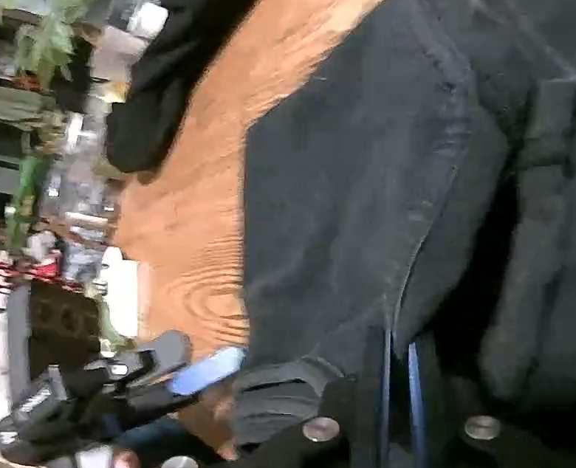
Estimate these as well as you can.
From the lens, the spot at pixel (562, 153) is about 13.4 centimetres away.
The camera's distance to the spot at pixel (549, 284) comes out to 13.2 centimetres.
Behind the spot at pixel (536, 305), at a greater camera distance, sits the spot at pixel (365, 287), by 5.0 centimetres.
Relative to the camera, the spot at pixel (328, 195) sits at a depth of 22.2 centimetres.
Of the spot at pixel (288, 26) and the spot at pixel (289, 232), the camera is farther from the spot at pixel (288, 26).
